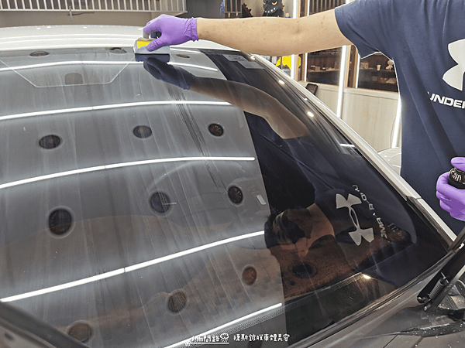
Prompt: How far away from the viewer does the purple glove on hand seen at [171, 31] sit, in meters?
Response: 1.44

Prompt: What's the distance to pixel [363, 181] from the camera position, in meters?
Response: 1.15

Prompt: How distant is pixel [241, 102] from the purple glove on hand seen at [171, 31], in meters?
Response: 0.39

Prompt: Taking depth into account, what's the distance between pixel [205, 36] and pixel [311, 291], in meters?
Response: 0.99

Prompt: Depth to pixel [311, 291], please. In meters, please.
Response: 0.91

Prompt: Quick one: depth of pixel [205, 36], in meters?
Response: 1.55

